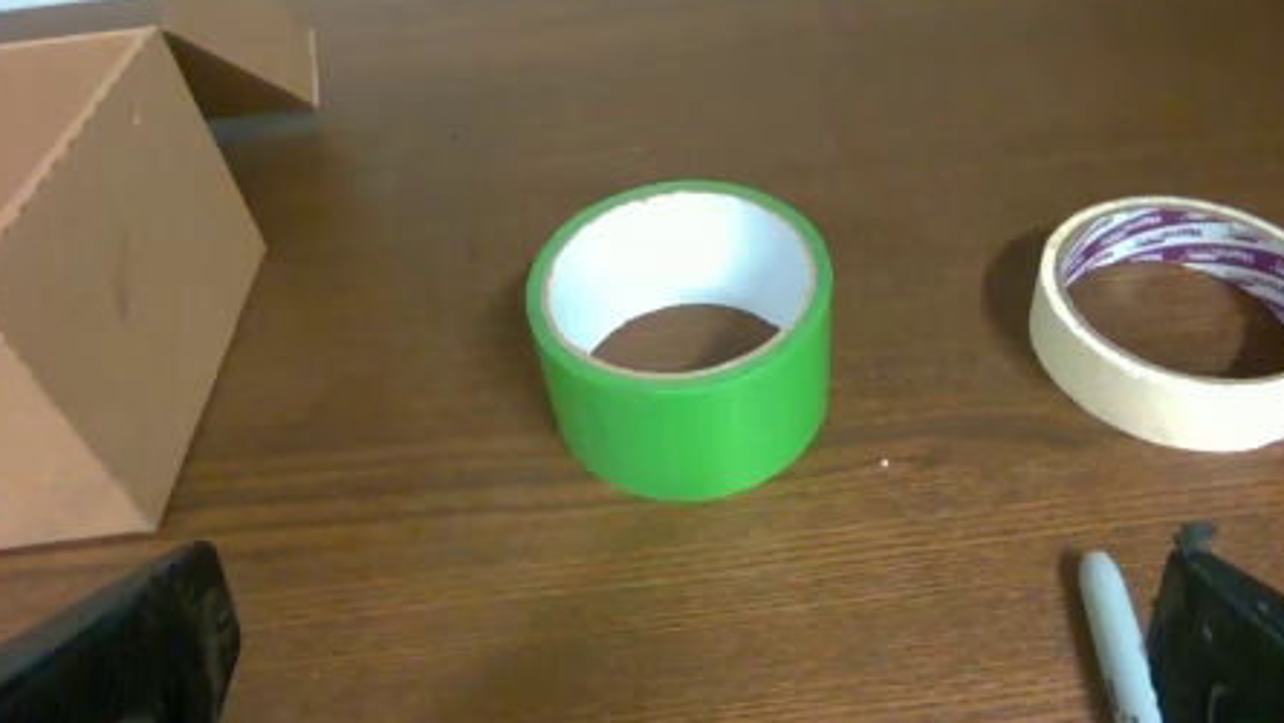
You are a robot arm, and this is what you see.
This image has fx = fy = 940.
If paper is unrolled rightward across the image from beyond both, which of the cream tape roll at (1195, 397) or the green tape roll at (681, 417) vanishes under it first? the green tape roll
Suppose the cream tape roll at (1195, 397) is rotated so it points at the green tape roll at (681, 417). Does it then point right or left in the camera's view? left
